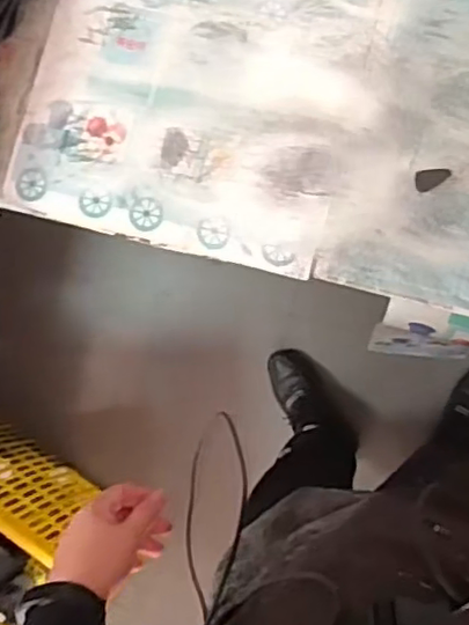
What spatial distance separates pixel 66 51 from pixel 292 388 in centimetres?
88.7

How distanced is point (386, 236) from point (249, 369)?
95.8 centimetres

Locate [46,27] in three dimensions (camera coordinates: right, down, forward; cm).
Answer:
(-22.6, -35.5, 84.5)

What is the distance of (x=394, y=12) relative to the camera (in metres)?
0.72

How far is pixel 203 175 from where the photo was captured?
2.593 ft

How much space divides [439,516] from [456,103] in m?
0.43

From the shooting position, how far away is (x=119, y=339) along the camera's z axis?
1703mm

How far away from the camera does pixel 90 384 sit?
172.9 cm

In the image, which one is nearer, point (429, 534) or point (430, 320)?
point (429, 534)

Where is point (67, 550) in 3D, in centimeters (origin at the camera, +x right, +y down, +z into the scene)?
(-13.3, 19.5, 63.7)

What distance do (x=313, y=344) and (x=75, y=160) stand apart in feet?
3.00

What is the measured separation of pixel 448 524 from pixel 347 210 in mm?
353

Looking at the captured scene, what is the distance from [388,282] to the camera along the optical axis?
2.376 feet

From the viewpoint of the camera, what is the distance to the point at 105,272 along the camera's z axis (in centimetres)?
168.2

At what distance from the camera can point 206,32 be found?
2.581 ft

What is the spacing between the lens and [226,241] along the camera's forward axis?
0.79 m

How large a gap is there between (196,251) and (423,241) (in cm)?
26.0

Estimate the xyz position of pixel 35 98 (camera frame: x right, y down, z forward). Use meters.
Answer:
(-0.237, -0.265, 0.853)

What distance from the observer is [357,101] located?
734 mm
